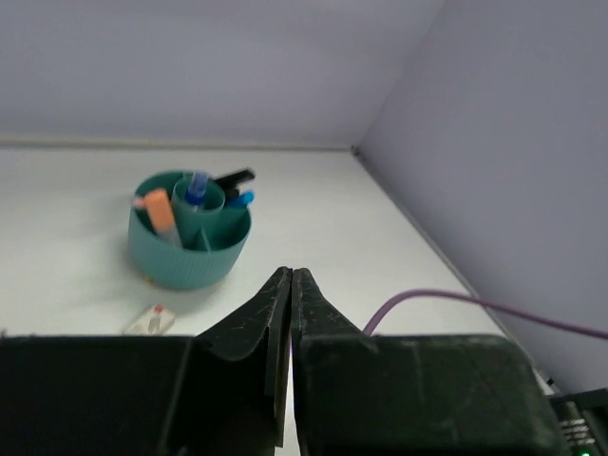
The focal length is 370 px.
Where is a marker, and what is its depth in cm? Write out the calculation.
Location: (157, 203)
Opposite edges: (152, 223), (174, 216)
Apparent size = √((174 - 152)² + (223 - 216)²) = 23 px
Actual size ≈ 2.4 cm
Distance = focal length × actual size / apparent size = 370 × 2.4 / 23 = 38.6 cm
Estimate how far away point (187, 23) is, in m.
0.56
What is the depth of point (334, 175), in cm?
84.8
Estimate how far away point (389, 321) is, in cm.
60.2
